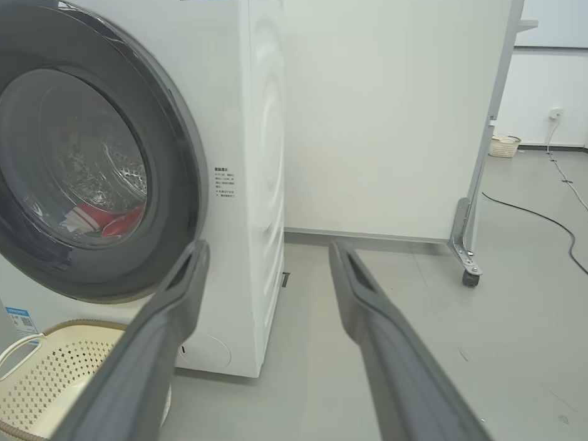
> Which has the larger depth value, the surface at column 587, row 276 or the cream basket at column 44, row 384?
It's the surface at column 587, row 276.
> which of the surface at column 469, row 50 and the white washing machine at column 257, row 153 does the camera see from farther away
The surface at column 469, row 50 is the more distant one.
> Is the surface at column 331, row 126 in excess of 250 cm from the lens? (Y/N)
N
> Looking at this photo, would you say the surface at column 505, row 114 is nearer to the camera than the surface at column 426, row 97? (Y/N)
N
